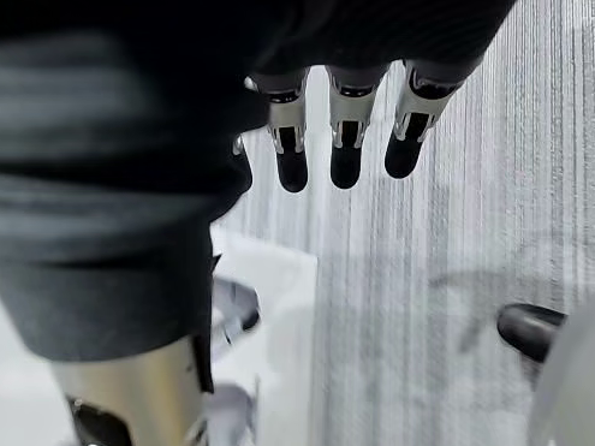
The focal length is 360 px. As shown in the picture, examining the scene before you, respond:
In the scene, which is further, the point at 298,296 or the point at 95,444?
the point at 298,296

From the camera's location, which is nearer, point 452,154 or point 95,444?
point 95,444

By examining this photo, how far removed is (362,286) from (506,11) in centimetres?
56.0

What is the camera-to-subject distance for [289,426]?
557 mm

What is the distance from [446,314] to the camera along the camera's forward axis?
20.75 inches

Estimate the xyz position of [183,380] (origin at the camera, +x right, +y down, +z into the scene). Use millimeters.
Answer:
(-21, 29, 67)

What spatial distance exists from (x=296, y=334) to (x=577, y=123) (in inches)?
20.42

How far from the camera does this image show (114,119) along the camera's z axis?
48 millimetres

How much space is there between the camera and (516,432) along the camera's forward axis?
0.453 m

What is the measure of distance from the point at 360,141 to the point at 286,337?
46.0cm

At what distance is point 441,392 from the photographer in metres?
0.509

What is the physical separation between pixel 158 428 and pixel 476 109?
62.1cm

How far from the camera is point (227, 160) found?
62 millimetres

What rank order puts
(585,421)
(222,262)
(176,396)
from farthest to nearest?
(222,262)
(585,421)
(176,396)

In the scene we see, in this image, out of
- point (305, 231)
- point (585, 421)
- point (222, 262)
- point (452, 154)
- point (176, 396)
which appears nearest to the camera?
point (176, 396)

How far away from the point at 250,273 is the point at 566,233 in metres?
0.433

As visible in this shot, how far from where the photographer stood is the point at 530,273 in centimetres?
48.1

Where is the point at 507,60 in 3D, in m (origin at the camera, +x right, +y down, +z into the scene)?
(0.323, -0.249, 0.550)

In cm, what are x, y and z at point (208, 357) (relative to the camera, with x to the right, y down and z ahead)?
(-1.8, 2.8, 7.5)

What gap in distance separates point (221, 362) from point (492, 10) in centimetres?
44.2

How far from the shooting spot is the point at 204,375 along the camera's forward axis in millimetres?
73

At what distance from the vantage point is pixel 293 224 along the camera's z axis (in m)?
0.701
